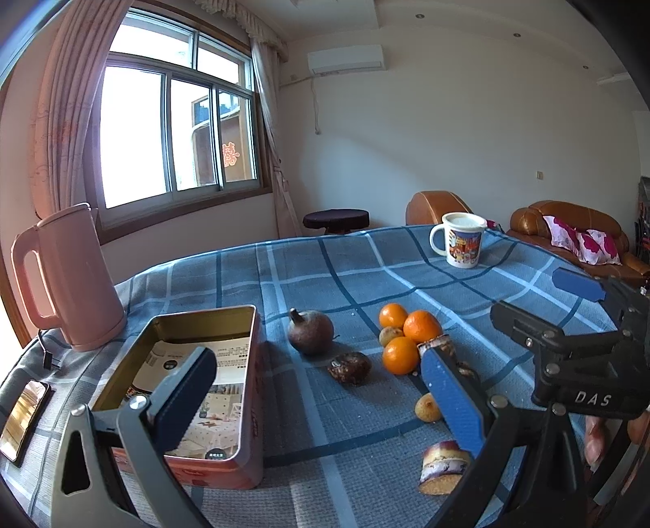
Query: please estimate depth for the tin at (244,406)
I need it in cm. Tell me briefly.
Result: Around 14.9 cm.
Query: Quick one: depth of the mug at (461,240)? I need it in cm. Tell me briefly.
Result: Maybe 42.2 cm.
Query: How far back from the lens is the fruits at (401,342)? I need it in cm. Answer in a sentence.
Result: I'd say 22.5 cm.
Query: Compute the depth of the spot at pixel (324,296) in camera coordinates. I need it in cm. Tell me briefly.
Result: Maybe 39.1 cm.
